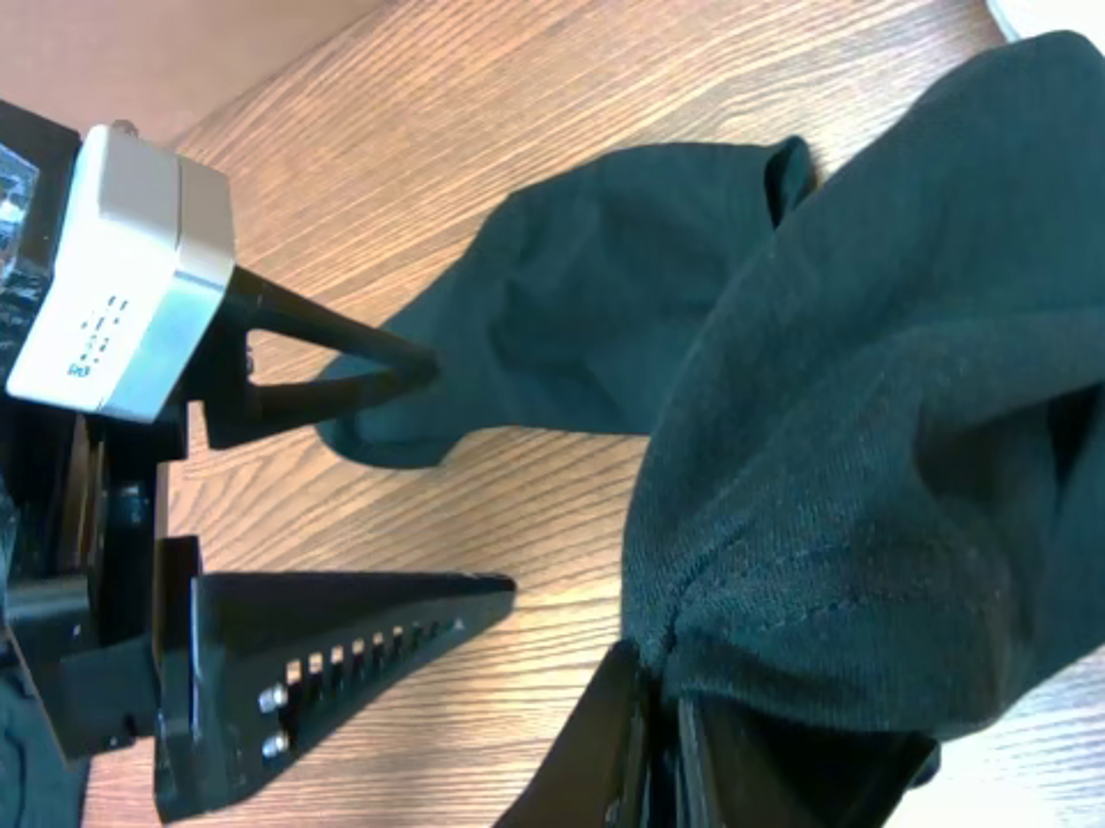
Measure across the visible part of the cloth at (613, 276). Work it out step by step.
Physical size ≈ 23.6 cm
Edge pixels: (435, 463), (739, 145)
Size in the image = √((739 − 435)² + (463 − 145)²) = 440 px
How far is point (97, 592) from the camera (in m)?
0.160
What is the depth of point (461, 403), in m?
0.394
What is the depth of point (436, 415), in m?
0.403
